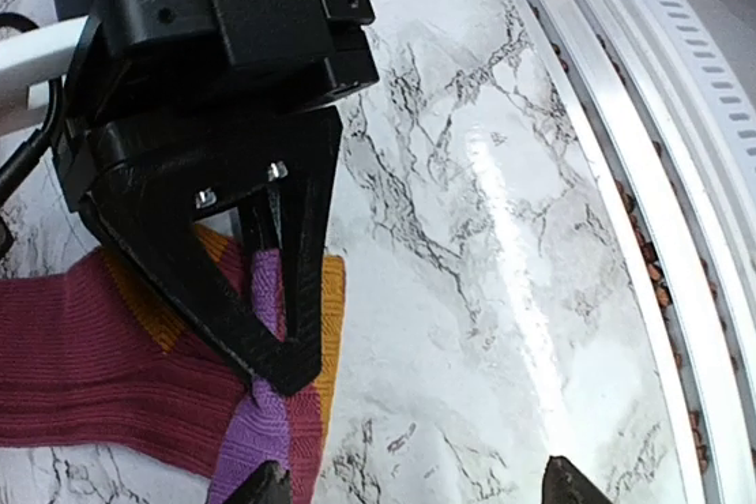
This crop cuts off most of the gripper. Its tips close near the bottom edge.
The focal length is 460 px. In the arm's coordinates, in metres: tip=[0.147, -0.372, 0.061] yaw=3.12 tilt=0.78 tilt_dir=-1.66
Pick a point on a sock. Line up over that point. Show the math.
Sock: pixel (258, 439)
Spot straight below the gripper: (407, 458)
Error right in the picture ≈ -0.044 m
Error up in the picture ≈ 0.007 m
Picture right, in the arm's axes = (cos(yaw), sin(yaw)) = (cos(3.12), sin(3.12)) = (-1.000, 0.022)
Picture up, in the arm's axes = (-sin(yaw), cos(yaw)) = (-0.022, -1.000)
Move = error right × picture right + error up × picture up = -0.044 × (-1.000, 0.022) + 0.007 × (-0.022, -1.000) = (0.044, -0.008) m
Goal = tip + move = (0.147, -0.372) + (0.044, -0.008) = (0.191, -0.380) m
Distance to move = √(0.044² + (-0.008)²) = 0.045 m
Lined up before the move (within 0.02 m)? 0.045 ≥ 0.02, so no
